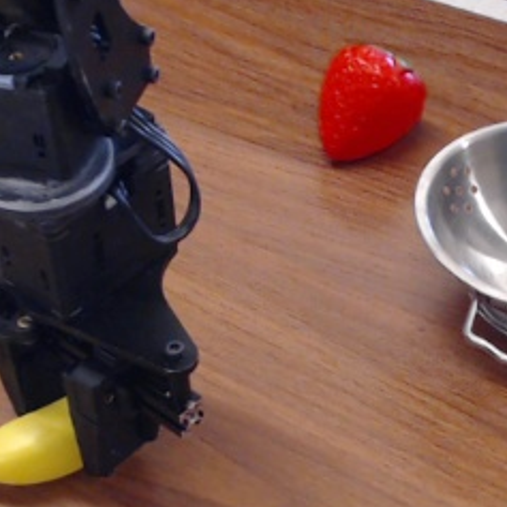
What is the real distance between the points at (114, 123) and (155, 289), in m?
0.06
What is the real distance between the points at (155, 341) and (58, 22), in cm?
9.8
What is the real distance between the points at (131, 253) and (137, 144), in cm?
3.5
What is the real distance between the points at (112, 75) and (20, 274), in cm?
7.0
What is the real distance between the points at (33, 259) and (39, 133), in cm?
4.5
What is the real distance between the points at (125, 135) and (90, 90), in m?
0.04
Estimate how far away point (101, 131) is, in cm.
33.4
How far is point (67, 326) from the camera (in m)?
0.37
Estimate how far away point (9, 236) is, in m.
0.36
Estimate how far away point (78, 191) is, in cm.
33.8
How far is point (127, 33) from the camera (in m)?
0.33
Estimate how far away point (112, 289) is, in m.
0.38
